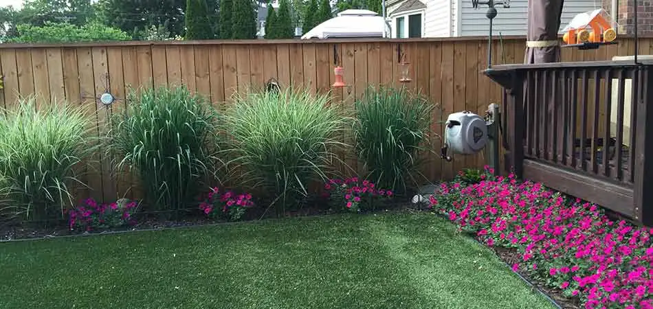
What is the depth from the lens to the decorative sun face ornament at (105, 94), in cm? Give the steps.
Edges: (82, 101), (111, 81)
Physical size parallel to the image plane ≈ 28.5 cm
Size in the image = √((111 - 82)² + (101 - 81)²) = 35 px
Focal length ≈ 560 px
Depth = focal length × physical size / size in the image = 560 × 28.5 / 35 = 456.0 cm
